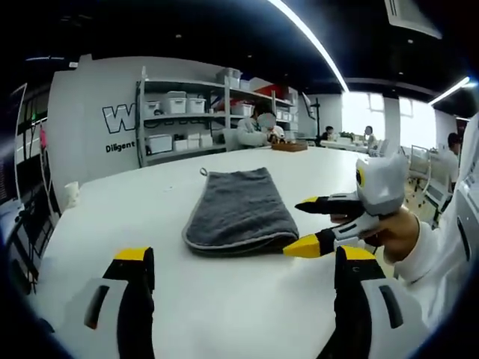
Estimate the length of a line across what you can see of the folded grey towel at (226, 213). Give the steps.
Real size ~ 20.0 cm
Edge pixels: (190, 216), (286, 209)
Size in pixels = sqrt((286 - 190)**2 + (216 - 209)**2) = 96 px
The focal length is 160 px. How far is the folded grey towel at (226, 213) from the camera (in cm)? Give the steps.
Distance = focal length * real size / size in pixels = 160 * 20.0 / 96 = 33.3 cm
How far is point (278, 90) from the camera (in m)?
4.678
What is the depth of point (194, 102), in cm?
214.5
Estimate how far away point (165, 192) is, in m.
0.504
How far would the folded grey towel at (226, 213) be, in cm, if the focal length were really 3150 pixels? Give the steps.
Distance = focal length * real size / size in pixels = 3150 * 20.0 / 96 = 656.2 cm
